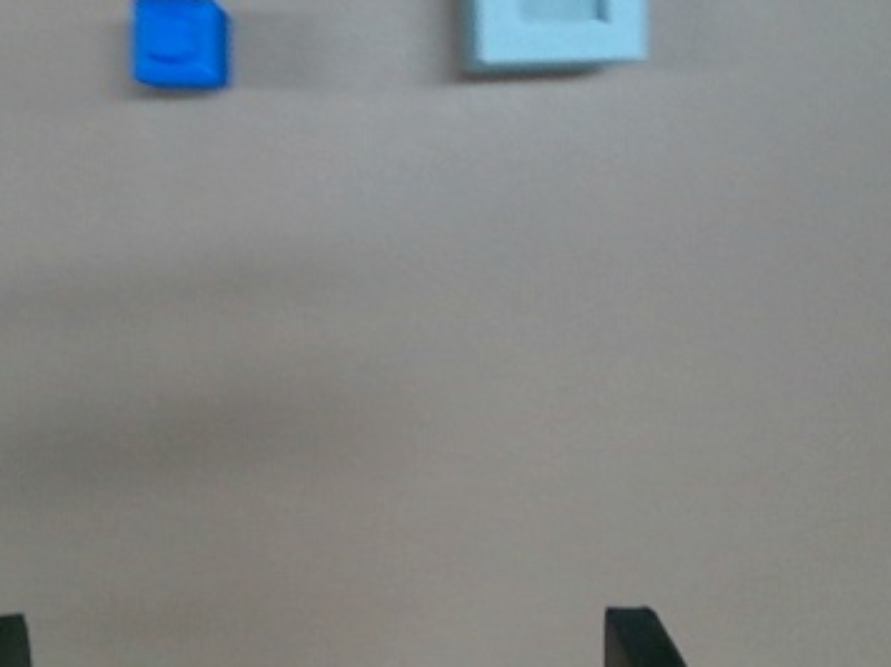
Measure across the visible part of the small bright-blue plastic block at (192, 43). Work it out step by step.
Real span ≈ 4.9 cm
Edges: (134, 43), (227, 43)
Apparent span = 227 - 134 = 93 px
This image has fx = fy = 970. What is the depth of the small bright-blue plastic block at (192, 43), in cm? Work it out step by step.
Depth = focal length * real span / apparent span = 970 * 4.9 / 93 = 51.1 cm
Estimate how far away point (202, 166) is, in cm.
60.3
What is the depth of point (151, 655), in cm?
64.5
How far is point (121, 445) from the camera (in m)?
0.62
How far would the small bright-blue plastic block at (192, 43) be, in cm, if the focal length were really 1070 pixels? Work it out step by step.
Depth = focal length * real span / apparent span = 1070 * 4.9 / 93 = 56.4 cm
